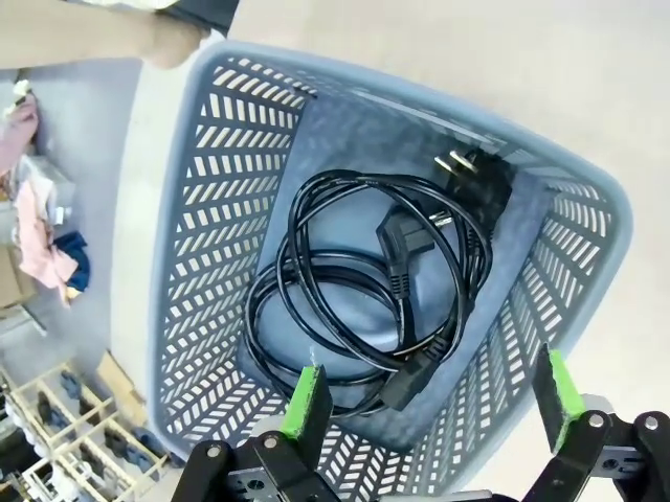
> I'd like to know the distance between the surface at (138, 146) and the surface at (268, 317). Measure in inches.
They're about 61.0 in apart.
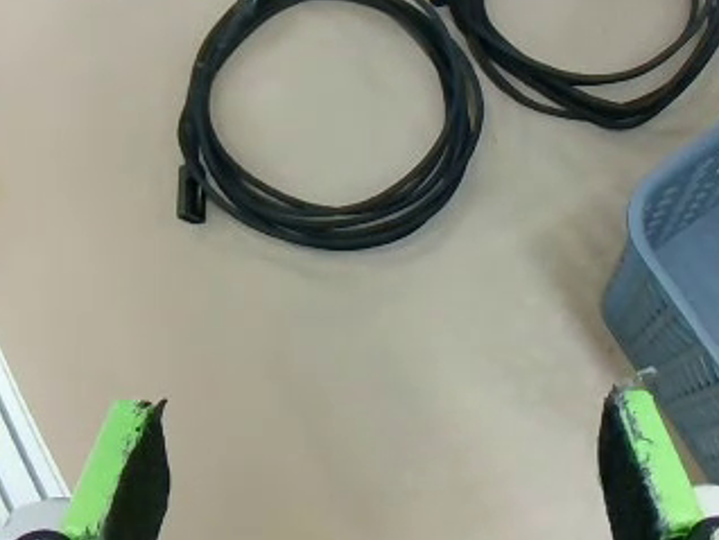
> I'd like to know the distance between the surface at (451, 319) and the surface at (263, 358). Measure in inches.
They're about 3.9 in apart.
